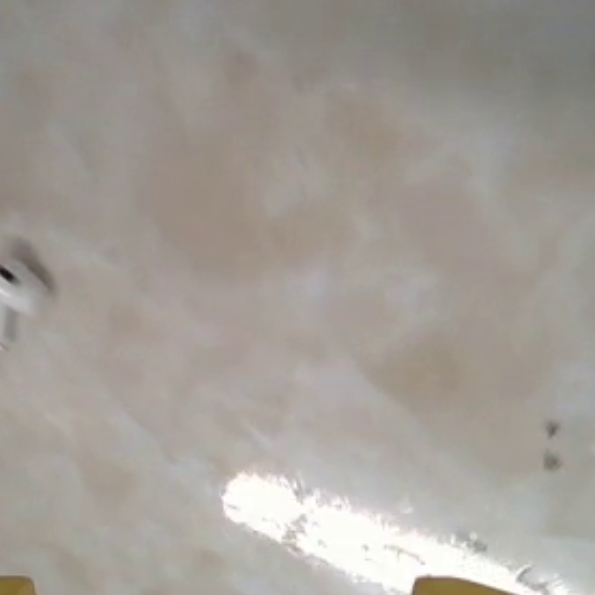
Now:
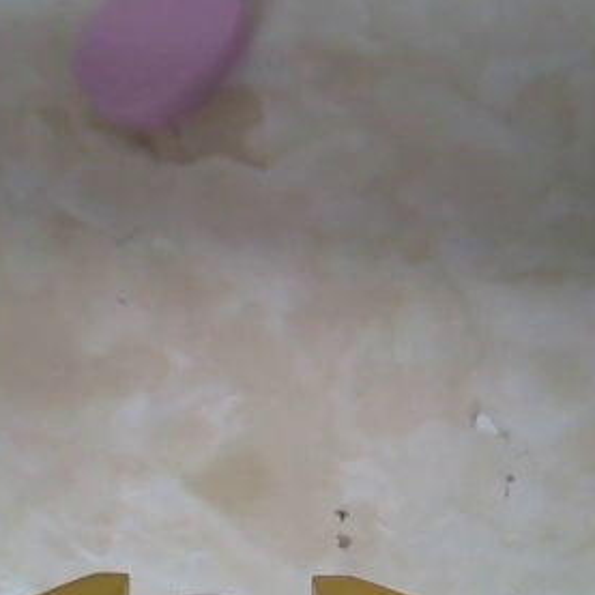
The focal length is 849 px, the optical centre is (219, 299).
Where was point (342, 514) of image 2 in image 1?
[552, 428]
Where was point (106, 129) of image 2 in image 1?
out of view
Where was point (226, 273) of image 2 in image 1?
[424, 123]
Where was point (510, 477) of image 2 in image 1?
out of view
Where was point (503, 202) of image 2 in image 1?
out of view
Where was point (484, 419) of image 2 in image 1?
out of view
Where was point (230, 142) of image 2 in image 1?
out of view
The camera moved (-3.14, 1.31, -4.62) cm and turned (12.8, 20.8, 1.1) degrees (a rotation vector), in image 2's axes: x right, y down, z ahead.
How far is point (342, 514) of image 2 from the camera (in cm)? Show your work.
Same point in image 1: (552, 428)
Lens distortion: small
Without the rotation = (552, 428) rotated by (-12.8, -20.8, -1.1) degrees = (240, 613)
Parallax in x = 240 - 342 = -102 px
Pixels from centre = 240 - 219 = 21 px
Depth = (focal length · move right - pixels from centre · move ahead) / parallax = (849 · (-3.14) - 21 · (-4.62)) / (-102) = (-2665.86 - (-97.02)) / (-102) = -2568.84 / (-102) = 25.2 cm
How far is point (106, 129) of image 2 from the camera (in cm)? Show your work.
Same point in image 1: out of view, so can't triangulate
Estimated depth ≈ 28.4 cm
